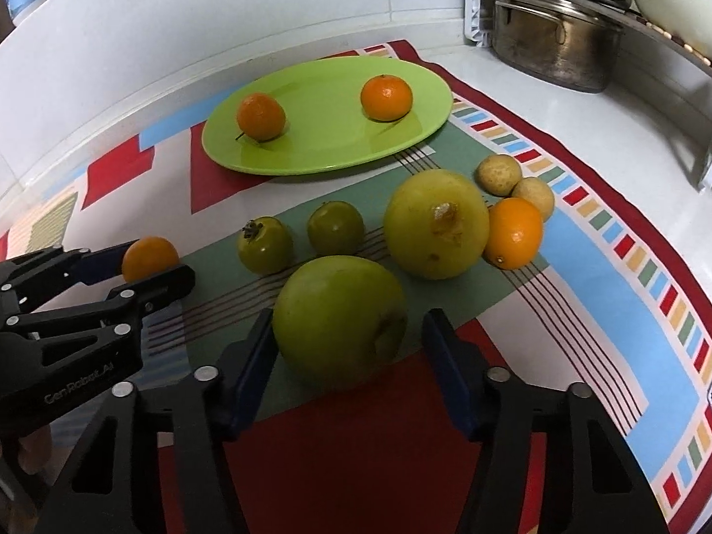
Question: Rejecting the object shown lower in the frame, which of the large green fruit @ <340, 312> or the yellow-green fruit @ <436, 221> would be chosen?
Answer: The yellow-green fruit.

Question: Picture a shutter sliding down over the image from the top. Which gets covered first: the small orange @ <387, 97> or the yellow-green fruit @ <436, 221>?
Answer: The small orange.

